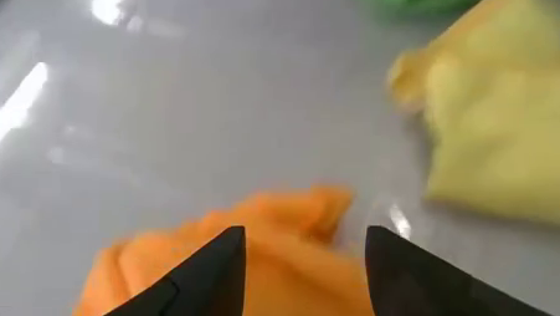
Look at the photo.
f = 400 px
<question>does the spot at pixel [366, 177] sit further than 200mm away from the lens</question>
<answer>yes</answer>
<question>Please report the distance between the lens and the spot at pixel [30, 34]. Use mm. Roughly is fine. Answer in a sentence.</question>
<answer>The camera sees the spot at pixel [30, 34] at a depth of 375mm.</answer>
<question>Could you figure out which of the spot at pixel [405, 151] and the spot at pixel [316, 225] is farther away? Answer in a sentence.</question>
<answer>When the spot at pixel [405, 151] and the spot at pixel [316, 225] are compared by camera distance, the farther is the spot at pixel [405, 151].</answer>
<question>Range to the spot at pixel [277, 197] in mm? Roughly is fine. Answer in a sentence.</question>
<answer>Measured from the camera, the spot at pixel [277, 197] is 243mm away.</answer>
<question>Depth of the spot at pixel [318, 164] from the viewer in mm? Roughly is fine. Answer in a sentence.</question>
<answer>The spot at pixel [318, 164] has a depth from the camera of 268mm.</answer>
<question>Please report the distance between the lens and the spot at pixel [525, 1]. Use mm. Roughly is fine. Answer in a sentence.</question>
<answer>The distance between the lens and the spot at pixel [525, 1] is 273mm.</answer>
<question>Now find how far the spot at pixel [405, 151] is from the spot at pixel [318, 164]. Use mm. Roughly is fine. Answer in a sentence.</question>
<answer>The distance separating the spot at pixel [318, 164] and the spot at pixel [405, 151] is roughly 58mm.</answer>
